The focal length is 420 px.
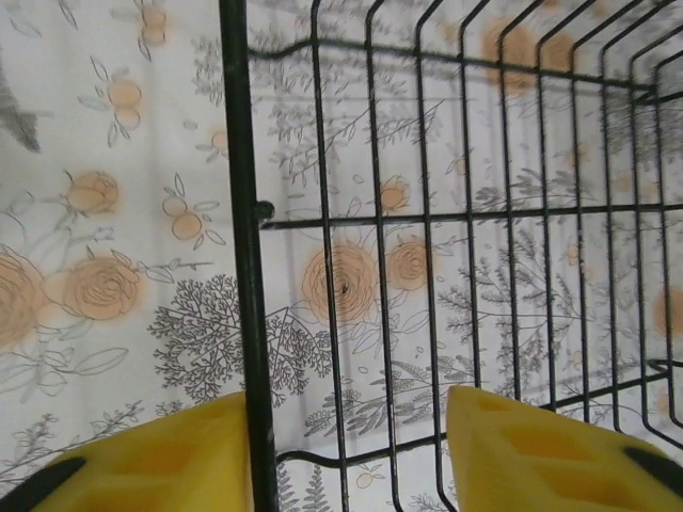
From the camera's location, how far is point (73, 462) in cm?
6.4

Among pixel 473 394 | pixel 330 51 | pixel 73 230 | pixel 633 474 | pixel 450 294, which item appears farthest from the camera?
pixel 450 294

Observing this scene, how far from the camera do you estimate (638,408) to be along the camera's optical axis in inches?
11.43

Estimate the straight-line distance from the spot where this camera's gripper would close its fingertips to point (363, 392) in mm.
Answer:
127

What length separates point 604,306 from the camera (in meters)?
0.279

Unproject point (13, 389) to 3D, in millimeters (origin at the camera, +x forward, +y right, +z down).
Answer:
(162, -131, 53)

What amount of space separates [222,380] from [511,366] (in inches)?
6.63

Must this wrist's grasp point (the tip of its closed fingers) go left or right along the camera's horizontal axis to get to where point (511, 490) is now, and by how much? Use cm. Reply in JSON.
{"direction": "right", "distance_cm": 2.2}

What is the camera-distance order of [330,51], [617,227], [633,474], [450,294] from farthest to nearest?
[617,227]
[450,294]
[330,51]
[633,474]

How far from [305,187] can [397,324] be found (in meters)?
0.087

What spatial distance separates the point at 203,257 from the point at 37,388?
0.082m

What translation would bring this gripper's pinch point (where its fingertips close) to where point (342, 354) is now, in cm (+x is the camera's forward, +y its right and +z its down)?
(11.8, -0.3, 1.6)

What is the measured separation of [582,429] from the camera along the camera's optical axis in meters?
0.070

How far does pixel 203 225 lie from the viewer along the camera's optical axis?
18.8 cm

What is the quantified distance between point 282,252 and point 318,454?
4.05 inches

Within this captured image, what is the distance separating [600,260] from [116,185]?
0.290 metres

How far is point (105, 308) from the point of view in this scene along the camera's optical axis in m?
0.174

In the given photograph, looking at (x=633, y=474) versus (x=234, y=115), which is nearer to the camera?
(x=633, y=474)

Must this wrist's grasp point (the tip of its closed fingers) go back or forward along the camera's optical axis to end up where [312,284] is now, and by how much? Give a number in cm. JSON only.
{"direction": "forward", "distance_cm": 11.2}

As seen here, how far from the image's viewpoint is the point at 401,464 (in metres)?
0.224

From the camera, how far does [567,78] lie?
268 millimetres

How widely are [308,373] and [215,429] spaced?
0.443 feet

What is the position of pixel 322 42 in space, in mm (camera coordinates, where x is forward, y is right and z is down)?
(208, -11, -108)

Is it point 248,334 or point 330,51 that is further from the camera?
point 330,51

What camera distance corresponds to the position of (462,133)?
238 millimetres

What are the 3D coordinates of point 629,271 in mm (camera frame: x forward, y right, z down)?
(288, 199, 10)
